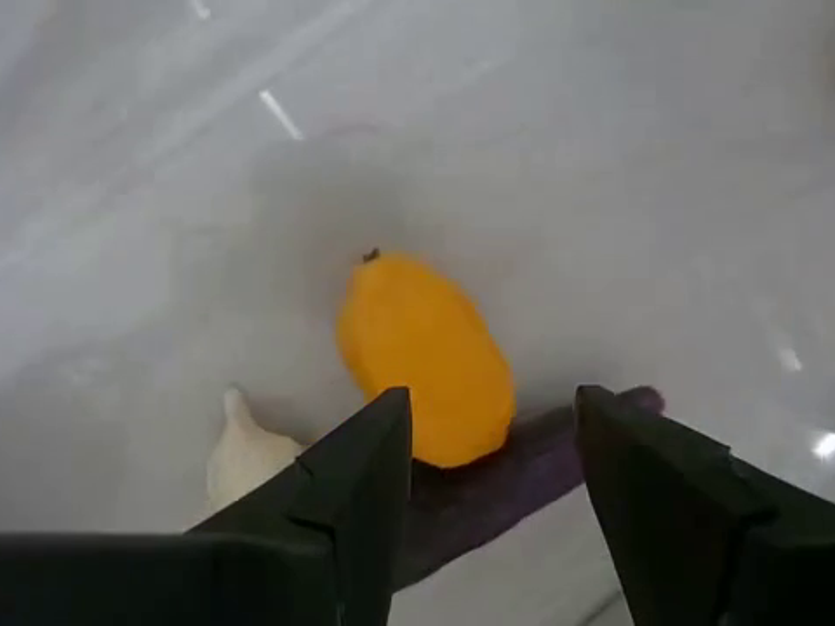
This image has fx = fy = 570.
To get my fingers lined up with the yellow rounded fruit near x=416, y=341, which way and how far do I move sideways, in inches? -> Should be 0.7 in left.
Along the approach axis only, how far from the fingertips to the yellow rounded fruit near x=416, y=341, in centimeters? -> 6.2 cm ahead.
